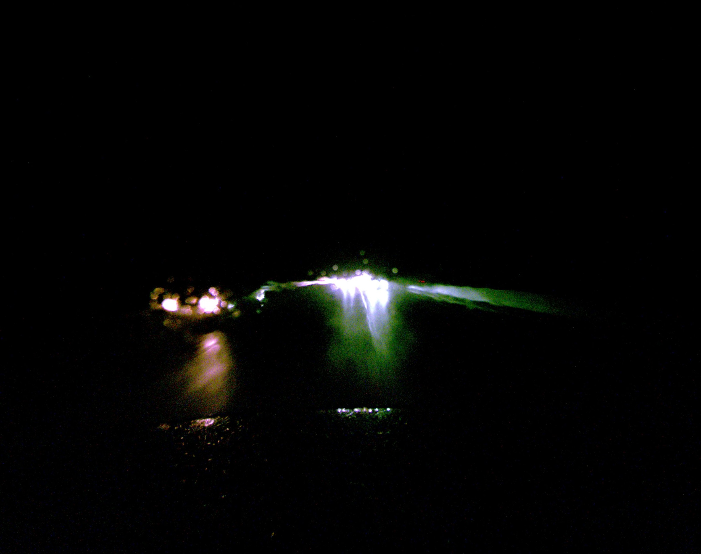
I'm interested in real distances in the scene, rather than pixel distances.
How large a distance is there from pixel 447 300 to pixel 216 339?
12557 mm

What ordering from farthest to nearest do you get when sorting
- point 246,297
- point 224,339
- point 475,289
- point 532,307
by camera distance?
point 475,289 → point 246,297 → point 532,307 → point 224,339

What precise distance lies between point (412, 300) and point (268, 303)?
9.95 m

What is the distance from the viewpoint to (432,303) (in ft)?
47.8

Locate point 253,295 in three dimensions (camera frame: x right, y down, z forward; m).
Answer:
(-4.41, 0.82, 11.47)

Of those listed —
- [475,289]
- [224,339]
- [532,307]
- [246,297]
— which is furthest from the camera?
[475,289]

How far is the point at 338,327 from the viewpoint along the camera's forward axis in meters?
8.39

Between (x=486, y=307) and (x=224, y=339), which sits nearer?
(x=224, y=339)

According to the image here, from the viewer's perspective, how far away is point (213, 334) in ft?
26.9

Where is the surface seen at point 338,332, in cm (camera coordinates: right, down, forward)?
(-35, 168, 754)

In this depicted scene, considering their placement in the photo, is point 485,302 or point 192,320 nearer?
point 192,320

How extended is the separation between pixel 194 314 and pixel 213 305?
628 mm

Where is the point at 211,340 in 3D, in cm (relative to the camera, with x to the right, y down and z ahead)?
(-418, 190, 758)

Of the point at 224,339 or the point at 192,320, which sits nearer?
the point at 224,339

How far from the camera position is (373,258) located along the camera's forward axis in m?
3.53

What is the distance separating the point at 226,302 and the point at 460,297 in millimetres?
11275

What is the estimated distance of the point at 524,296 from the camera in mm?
8382

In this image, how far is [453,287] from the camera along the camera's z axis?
14899 millimetres

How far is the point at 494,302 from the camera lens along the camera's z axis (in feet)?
33.4

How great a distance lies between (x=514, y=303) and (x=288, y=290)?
104ft

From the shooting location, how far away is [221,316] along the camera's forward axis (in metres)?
8.77

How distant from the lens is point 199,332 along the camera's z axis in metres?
8.23

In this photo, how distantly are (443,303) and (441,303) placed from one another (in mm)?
212
